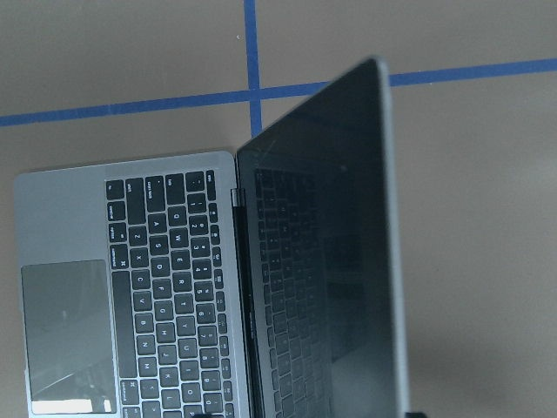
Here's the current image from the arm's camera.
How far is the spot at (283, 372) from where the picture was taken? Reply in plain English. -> Judging by eye, the spot at (283, 372) is 293 millimetres from the camera.
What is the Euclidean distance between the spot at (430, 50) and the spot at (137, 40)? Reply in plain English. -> Measured point to point, the spot at (430, 50) and the spot at (137, 40) are 261 millimetres apart.
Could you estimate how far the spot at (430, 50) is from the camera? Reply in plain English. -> The z-distance from the camera to the spot at (430, 50) is 334 millimetres.
